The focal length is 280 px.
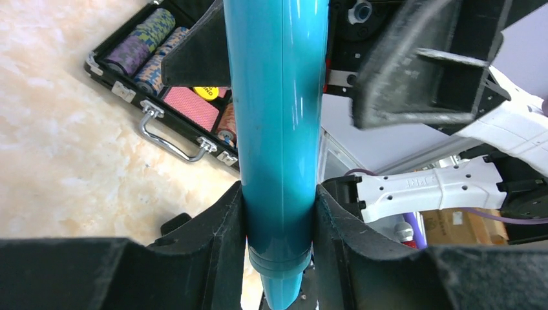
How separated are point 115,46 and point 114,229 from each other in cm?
25.8

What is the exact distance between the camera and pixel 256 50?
0.281ft

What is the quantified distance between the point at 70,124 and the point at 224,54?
0.308 meters

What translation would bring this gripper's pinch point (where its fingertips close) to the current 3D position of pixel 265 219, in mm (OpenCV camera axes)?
(-6, 8, -33)

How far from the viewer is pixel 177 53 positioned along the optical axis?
0.131 meters

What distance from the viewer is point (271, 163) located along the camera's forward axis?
10.3cm

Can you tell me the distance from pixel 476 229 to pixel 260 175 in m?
3.163

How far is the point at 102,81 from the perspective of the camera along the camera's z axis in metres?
0.387

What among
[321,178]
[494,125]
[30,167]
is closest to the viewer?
[494,125]

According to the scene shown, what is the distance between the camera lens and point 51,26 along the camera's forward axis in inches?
15.23

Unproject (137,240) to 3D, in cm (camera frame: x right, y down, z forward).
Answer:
(-17.7, 10.7, 34.8)

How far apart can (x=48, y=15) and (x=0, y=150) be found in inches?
8.54

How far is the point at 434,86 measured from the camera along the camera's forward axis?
120 millimetres

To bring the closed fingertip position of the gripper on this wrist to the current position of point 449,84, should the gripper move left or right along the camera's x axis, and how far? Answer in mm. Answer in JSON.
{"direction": "right", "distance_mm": 74}

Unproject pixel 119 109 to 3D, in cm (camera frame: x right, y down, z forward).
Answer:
(-23.2, -6.6, 40.4)

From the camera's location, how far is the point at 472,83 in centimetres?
11.5

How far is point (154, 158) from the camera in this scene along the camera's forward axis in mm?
408

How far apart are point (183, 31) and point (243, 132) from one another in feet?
1.565

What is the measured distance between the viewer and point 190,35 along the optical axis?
134 millimetres

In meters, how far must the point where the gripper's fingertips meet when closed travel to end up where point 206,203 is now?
0.314

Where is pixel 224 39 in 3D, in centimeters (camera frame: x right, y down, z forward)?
(-2.9, -6.2, 14.8)

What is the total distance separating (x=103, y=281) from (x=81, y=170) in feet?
1.239

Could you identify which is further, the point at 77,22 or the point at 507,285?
the point at 77,22

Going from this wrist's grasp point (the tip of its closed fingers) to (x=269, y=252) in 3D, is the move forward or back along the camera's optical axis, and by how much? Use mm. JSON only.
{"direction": "back", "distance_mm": 25}

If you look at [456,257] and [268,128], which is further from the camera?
[268,128]

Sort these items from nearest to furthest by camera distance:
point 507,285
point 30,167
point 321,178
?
1. point 507,285
2. point 30,167
3. point 321,178
